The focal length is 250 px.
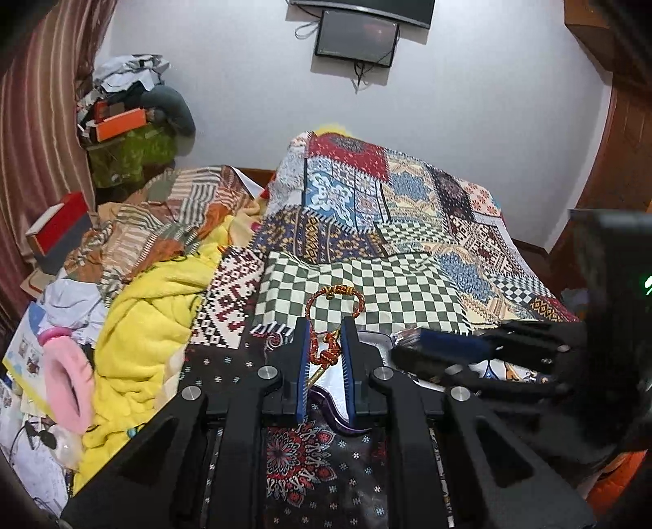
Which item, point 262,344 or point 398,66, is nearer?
point 262,344

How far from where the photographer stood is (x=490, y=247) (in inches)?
23.18

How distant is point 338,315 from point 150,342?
24.2 cm

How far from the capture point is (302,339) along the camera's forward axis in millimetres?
100

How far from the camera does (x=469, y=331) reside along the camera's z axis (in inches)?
10.38

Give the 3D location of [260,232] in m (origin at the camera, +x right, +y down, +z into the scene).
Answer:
(-0.130, -0.058, 0.474)

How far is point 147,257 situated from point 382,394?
0.628 m

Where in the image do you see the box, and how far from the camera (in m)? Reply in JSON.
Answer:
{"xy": [338, 419], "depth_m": 0.170}

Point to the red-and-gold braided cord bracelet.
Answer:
[332, 322]

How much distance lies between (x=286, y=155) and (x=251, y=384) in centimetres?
65.2

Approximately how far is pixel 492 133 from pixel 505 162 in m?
0.247

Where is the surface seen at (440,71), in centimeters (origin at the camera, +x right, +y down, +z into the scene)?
(63.1, -106.2, 98.4)

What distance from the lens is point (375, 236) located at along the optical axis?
19.92 inches

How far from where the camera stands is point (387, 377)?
0.245 ft

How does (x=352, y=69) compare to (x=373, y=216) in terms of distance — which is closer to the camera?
(x=373, y=216)

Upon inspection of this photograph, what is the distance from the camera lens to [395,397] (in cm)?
6.5

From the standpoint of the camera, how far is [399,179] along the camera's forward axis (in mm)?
670

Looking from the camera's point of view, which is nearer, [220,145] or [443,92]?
[443,92]

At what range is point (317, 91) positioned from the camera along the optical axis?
1133mm
